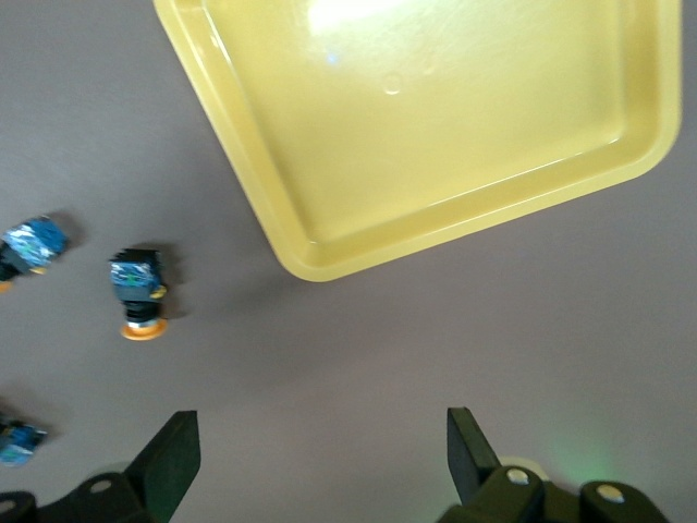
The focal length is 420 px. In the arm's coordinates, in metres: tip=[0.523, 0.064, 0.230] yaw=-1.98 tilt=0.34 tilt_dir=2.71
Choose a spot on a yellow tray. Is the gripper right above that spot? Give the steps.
Yellow tray: pixel (388, 130)
Where the gripper would land: (336, 215)
Error right in the picture ≈ 0.044 m
Error up in the picture ≈ 0.072 m
Picture right, in the arm's axes = (cos(yaw), sin(yaw)) = (cos(-1.98), sin(-1.98)) = (-0.398, -0.917)
Picture up, in the arm's axes = (-sin(yaw), cos(yaw)) = (0.917, -0.398)
Move = error right × picture right + error up × picture up = 0.044 × (-0.398, -0.917) + 0.072 × (0.917, -0.398) = (0.049, -0.069) m
New position = tip + move = (0.523, 0.064) + (0.049, -0.069) = (0.572, -0.005) m
Distance to move = √(0.049² + (-0.069)²) = 0.085 m
Lined up (within 0.02 m)? 0.085 ≥ 0.02, so no
